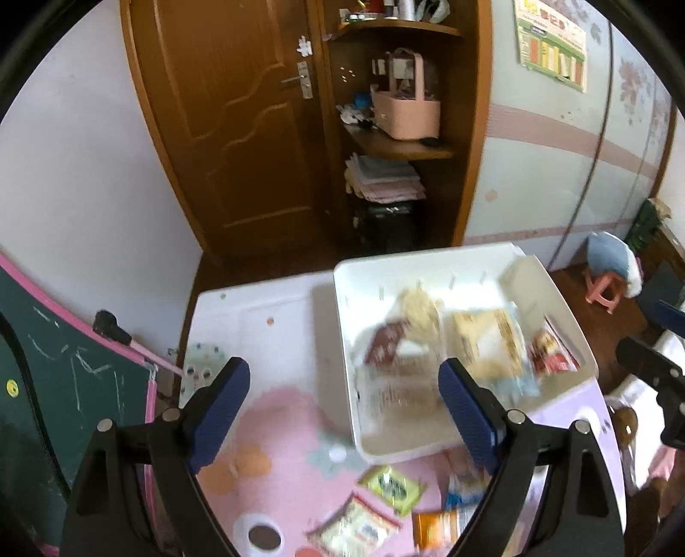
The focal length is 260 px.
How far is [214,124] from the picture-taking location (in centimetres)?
97.4

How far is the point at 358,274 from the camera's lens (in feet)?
1.184

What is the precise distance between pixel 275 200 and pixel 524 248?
1.323 meters

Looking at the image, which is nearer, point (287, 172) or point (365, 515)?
point (365, 515)

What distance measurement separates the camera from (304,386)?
0.335 meters

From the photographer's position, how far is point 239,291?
453 mm

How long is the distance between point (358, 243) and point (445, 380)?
1261mm

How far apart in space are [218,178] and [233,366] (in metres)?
1.397

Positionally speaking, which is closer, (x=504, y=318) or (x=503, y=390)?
(x=503, y=390)

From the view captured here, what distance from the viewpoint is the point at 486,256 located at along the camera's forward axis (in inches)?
14.21

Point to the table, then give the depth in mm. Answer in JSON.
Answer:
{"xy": [266, 326], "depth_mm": 402}

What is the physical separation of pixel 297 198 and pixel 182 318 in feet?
2.916

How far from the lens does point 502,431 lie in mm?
61

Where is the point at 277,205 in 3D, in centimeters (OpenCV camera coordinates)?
(-35.5, -47.5, 139.2)

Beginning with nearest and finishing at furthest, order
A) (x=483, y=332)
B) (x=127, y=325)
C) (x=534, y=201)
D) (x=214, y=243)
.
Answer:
(x=483, y=332)
(x=127, y=325)
(x=534, y=201)
(x=214, y=243)

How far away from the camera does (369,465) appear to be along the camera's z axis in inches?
10.27

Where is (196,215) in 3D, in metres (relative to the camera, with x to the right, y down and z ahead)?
(-0.840, -0.439, 1.324)

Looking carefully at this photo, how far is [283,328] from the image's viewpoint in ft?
1.302
